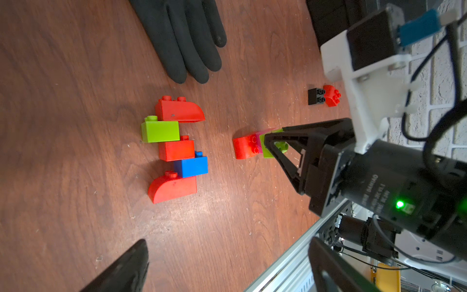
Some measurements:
### To point the jaws dead-on at the black glove, how much should they move horizontally and vertically in the gripper's own frame? Measure in cm. Leave out the unit. Use signs: + is right and up.
-5.1, 12.1

### How far must I push the gripper forward so the fingertips line up with the black glove? Measure in cm. Leave out the unit.
15.2

